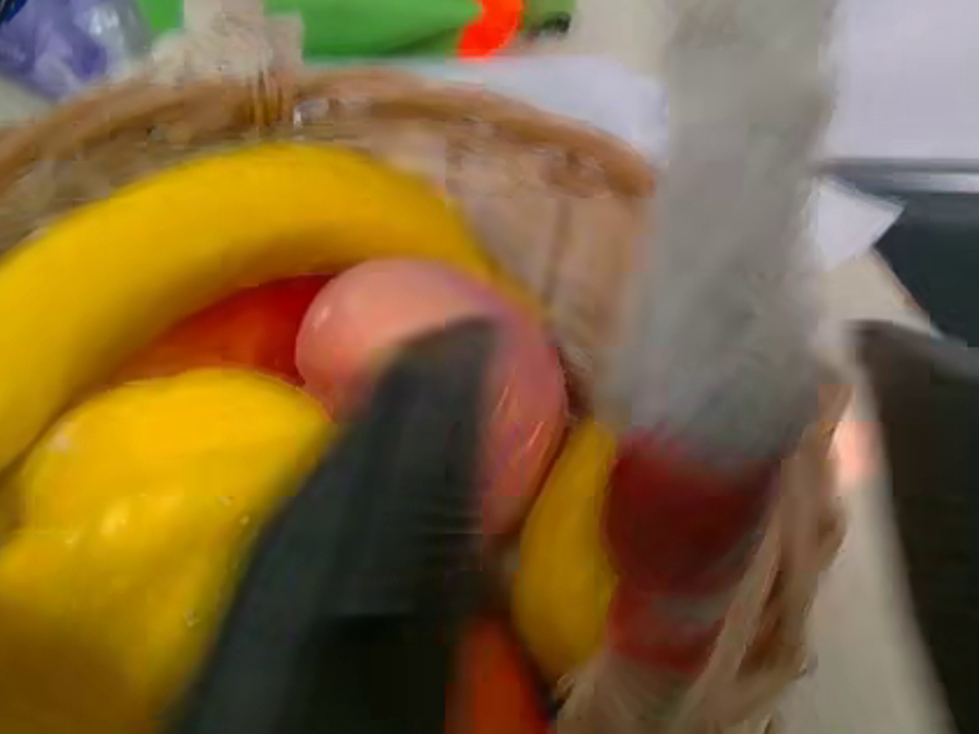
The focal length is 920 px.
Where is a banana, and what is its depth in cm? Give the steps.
Position in the image: (565, 579)
Edges: (553, 679), (581, 424)
Apparent span = √((581 − 553)² + (679 − 424)²) = 257 px
Physical span ≈ 5.8 cm
Depth = focal length × physical span ÷ apparent span = 920 × 5.8 ÷ 257 = 20.8 cm
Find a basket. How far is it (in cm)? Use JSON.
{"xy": [551, 192], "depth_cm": 26.0}
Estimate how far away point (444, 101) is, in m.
0.26
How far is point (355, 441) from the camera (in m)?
0.07
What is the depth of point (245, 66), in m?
0.24
